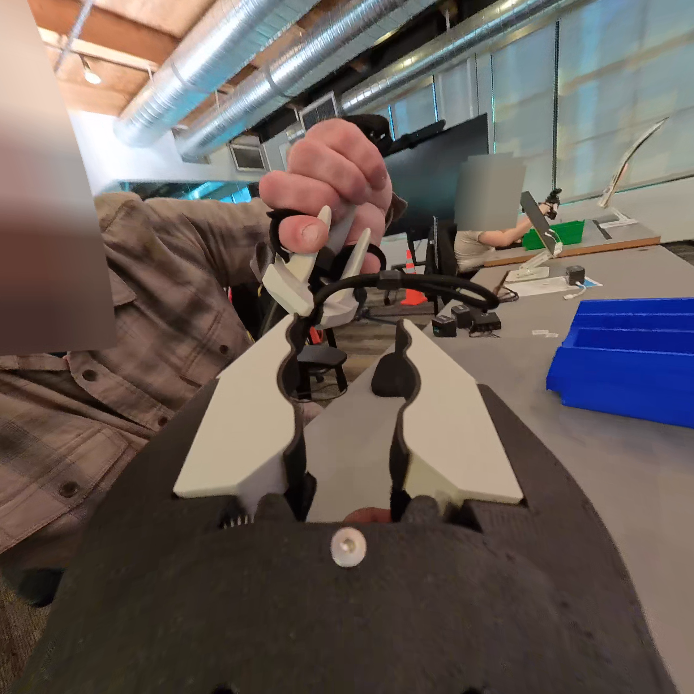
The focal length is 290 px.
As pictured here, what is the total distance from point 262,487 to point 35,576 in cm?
45.7

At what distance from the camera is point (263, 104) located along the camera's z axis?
11.666 ft

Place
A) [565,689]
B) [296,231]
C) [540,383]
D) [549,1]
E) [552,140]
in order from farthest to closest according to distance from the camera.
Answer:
[552,140], [549,1], [540,383], [296,231], [565,689]

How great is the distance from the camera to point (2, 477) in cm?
23.3

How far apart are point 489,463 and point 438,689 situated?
0.04 metres

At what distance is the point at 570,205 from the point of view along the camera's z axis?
3.91 m

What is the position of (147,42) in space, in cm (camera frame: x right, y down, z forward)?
(-205.2, -313.1, 299.7)

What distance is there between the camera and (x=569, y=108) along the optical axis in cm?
363.4

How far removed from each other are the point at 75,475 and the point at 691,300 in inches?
31.65

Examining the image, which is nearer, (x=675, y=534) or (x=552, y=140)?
(x=675, y=534)

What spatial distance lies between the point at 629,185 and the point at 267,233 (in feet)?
16.93

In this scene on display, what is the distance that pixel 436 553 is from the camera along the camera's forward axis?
0.05 metres

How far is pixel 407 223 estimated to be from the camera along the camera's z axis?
3.79 metres

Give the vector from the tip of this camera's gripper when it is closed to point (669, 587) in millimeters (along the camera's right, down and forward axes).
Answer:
(246, 198, 69)

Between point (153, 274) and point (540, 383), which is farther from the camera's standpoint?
point (540, 383)

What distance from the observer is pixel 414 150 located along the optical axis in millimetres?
3414

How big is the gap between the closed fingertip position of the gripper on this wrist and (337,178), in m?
0.09

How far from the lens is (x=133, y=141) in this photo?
378.0 cm

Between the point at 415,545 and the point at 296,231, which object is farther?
the point at 296,231

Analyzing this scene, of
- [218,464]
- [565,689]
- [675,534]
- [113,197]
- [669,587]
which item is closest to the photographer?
[565,689]

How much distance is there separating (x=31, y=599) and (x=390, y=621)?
1.673 feet

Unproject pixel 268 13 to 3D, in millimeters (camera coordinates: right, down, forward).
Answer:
(-645, -2725, 2377)

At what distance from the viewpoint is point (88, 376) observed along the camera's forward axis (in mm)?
303

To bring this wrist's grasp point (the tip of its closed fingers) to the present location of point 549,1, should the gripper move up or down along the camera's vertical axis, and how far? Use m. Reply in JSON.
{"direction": "up", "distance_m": 3.464}

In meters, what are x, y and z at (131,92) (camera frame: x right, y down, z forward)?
(-2.695, -3.177, 3.633)

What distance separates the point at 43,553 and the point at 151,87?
15.021 ft

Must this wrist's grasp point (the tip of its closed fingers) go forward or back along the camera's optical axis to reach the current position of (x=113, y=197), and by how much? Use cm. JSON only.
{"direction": "forward", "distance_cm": 20.4}
